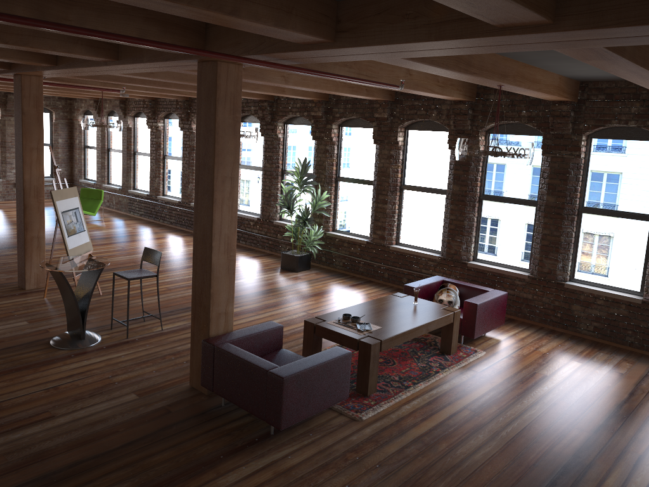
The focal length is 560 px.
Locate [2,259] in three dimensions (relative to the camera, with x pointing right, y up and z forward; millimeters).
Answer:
(-5662, -741, 9883)

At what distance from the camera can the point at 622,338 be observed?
727 cm

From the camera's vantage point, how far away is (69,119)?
17.4 m

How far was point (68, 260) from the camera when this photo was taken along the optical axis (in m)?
6.37

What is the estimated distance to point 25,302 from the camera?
766 centimetres

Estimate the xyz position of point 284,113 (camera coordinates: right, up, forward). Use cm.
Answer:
(-79, 206, 1109)

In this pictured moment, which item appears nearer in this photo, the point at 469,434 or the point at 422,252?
the point at 469,434

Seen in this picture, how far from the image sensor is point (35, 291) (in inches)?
322

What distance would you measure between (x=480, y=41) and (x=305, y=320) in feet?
11.8

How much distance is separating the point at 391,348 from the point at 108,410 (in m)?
3.26

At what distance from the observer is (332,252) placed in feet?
34.5

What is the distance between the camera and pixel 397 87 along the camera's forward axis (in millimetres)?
5844

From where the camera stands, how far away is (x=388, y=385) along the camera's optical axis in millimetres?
5709

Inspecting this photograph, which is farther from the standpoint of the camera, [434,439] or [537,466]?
[434,439]

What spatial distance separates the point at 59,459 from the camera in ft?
13.7

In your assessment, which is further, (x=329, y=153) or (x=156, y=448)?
(x=329, y=153)

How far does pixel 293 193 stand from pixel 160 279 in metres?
2.85

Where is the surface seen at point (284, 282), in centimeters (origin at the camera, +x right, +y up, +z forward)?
(-68, -110, 948)

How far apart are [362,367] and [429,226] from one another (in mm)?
4277

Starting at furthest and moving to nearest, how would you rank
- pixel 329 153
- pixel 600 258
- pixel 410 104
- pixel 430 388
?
pixel 329 153 > pixel 410 104 > pixel 600 258 > pixel 430 388

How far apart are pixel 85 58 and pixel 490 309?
546 centimetres

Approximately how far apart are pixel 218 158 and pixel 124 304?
3808mm

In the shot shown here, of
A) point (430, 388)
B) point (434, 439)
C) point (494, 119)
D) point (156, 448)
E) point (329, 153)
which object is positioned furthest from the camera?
point (329, 153)
